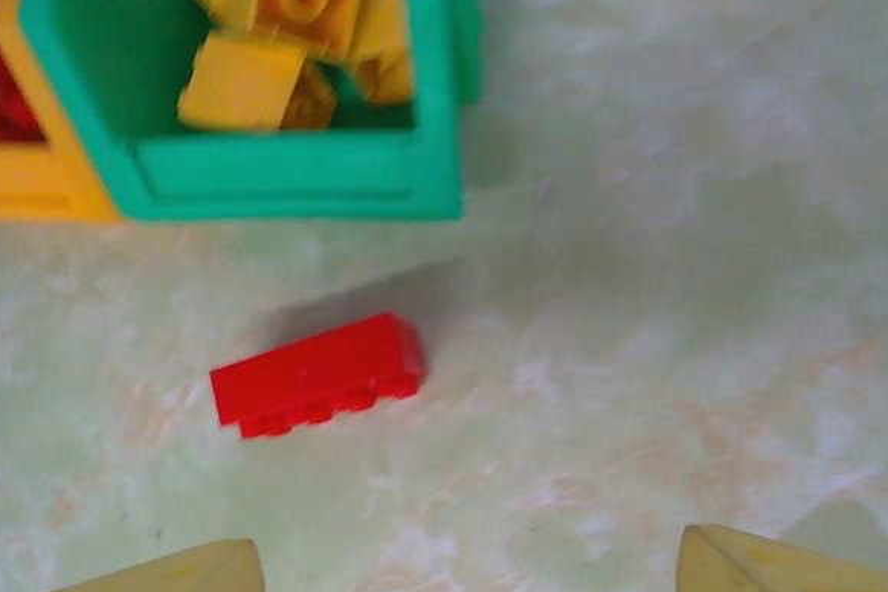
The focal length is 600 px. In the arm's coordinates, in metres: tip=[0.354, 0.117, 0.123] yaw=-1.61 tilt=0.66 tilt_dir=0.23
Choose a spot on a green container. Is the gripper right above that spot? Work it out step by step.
Green container: pixel (115, 29)
Spot straight below the gripper: (533, 498)
Offset right in the image ≈ -0.119 m
Offset up in the image ≈ 0.147 m
Image right, in the arm's axes = (cos(yaw), sin(yaw)) = (cos(-1.61), sin(-1.61)) = (-0.039, -0.999)
Image up, in the arm's axes = (-sin(yaw), cos(yaw)) = (0.999, -0.039)
Move = offset right · image right + offset up · image up = -0.119 · (-0.039, -0.999) + 0.147 · (0.999, -0.039) = (0.151, 0.113) m
Target = tip + move = (0.354, 0.117) + (0.151, 0.113) = (0.505, 0.230) m
Length of the move = √(0.151² + 0.113²) = 0.189 m
Lined up (within 0.02 m)? 0.189 ≥ 0.02, so no
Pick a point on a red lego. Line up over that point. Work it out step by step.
Red lego: pixel (336, 371)
Spot straight below the gripper: (533, 498)
Offset right in the image ≈ -0.056 m
Offset up in the image ≈ 0.041 m
Image right, in the arm's axes = (cos(yaw), sin(yaw)) = (cos(-1.61), sin(-1.61)) = (-0.039, -0.999)
Image up, in the arm's axes = (-sin(yaw), cos(yaw)) = (0.999, -0.039)
Move = offset right · image right + offset up · image up = -0.056 · (-0.039, -0.999) + 0.041 · (0.999, -0.039) = (0.043, 0.054) m
Target = tip + move = (0.354, 0.117) + (0.043, 0.054) = (0.397, 0.171) m
Length of the move = √(0.043² + 0.054²) = 0.069 m
Lined up before the move (within 0.02 m)? 0.069 ≥ 0.02, so no
